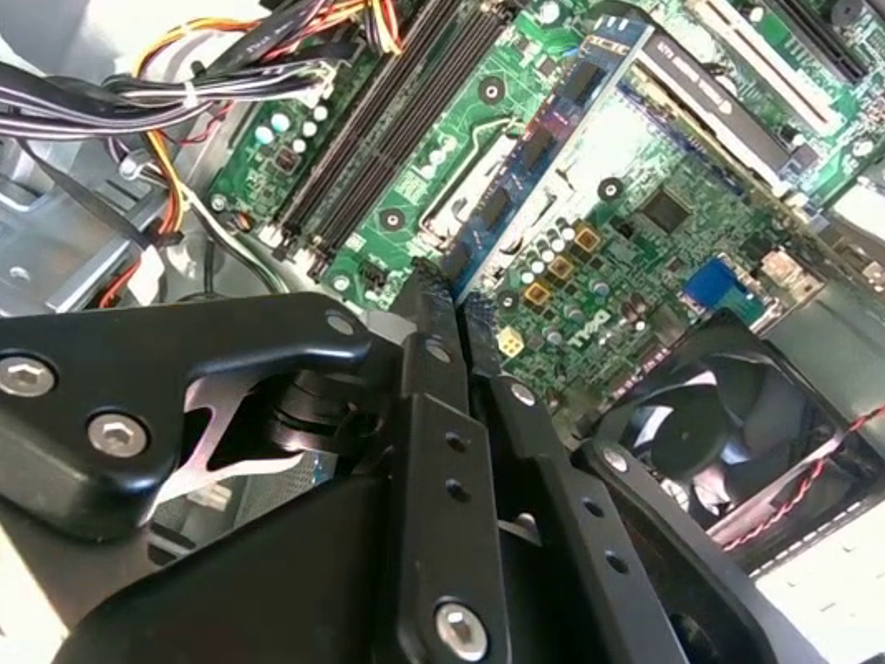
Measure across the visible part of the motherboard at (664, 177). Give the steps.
Physical size ≈ 21.9 cm
Edge pixels: (404, 21), (827, 276)
Size in the image = √((827 - 404)² + (276 - 21)²) = 494 px
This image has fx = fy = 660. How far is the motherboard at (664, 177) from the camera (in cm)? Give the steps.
Depth = focal length × physical size / size in the image = 660 × 21.9 / 494 = 29.3 cm
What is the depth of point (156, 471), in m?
0.07
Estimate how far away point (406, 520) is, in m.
0.07
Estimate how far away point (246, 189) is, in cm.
31.7
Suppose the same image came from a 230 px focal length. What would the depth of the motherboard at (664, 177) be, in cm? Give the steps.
Depth = focal length × physical size / size in the image = 230 × 21.9 / 494 = 10.2 cm
